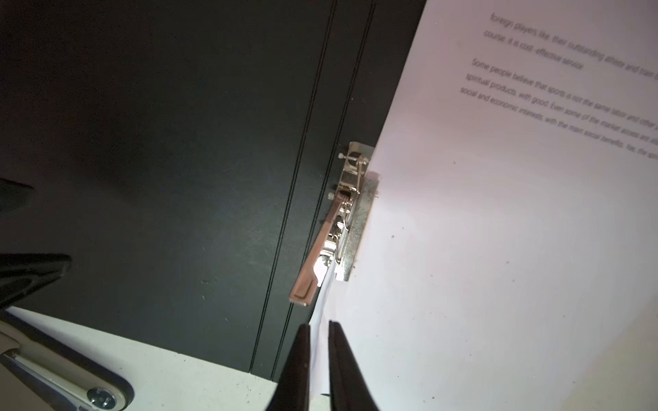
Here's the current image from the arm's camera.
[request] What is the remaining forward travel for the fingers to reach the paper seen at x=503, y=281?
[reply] Looks like 59 millimetres.
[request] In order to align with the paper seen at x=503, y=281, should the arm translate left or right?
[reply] Should be right.
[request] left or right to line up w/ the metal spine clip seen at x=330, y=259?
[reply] Right, judging by the image.
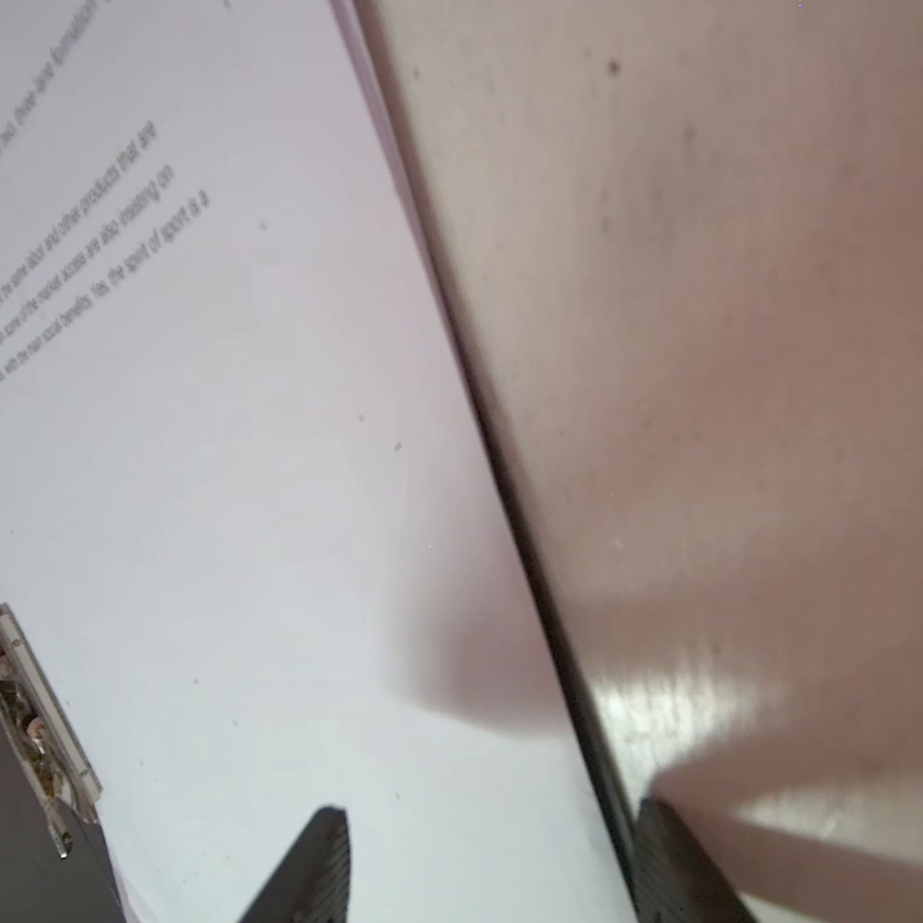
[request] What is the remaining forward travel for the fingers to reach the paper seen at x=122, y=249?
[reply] Looks like 60 millimetres.
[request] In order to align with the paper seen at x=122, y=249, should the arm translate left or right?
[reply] Should be left.
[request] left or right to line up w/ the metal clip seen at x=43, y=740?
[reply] Left, judging by the image.
